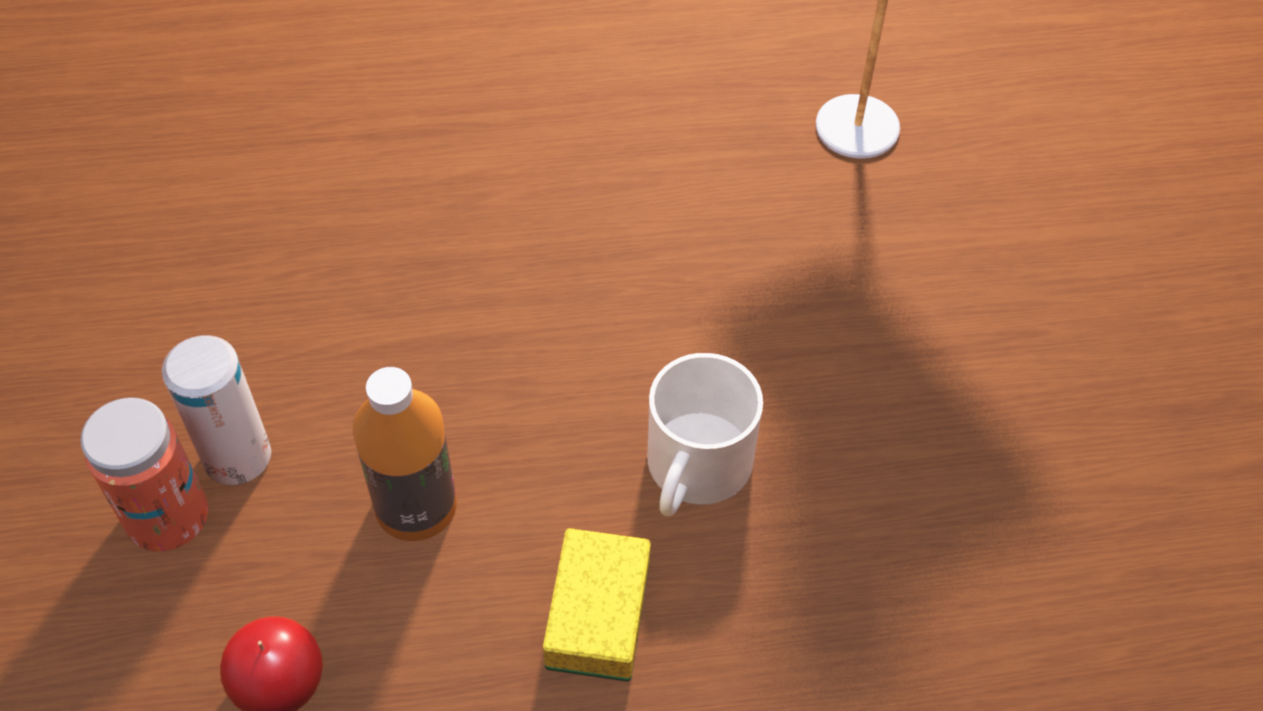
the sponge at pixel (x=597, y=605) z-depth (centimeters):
103.7
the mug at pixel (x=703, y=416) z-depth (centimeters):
116.8
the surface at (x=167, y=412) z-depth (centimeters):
116.9
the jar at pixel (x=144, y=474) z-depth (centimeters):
101.2
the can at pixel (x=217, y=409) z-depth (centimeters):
104.2
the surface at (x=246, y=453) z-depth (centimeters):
110.1
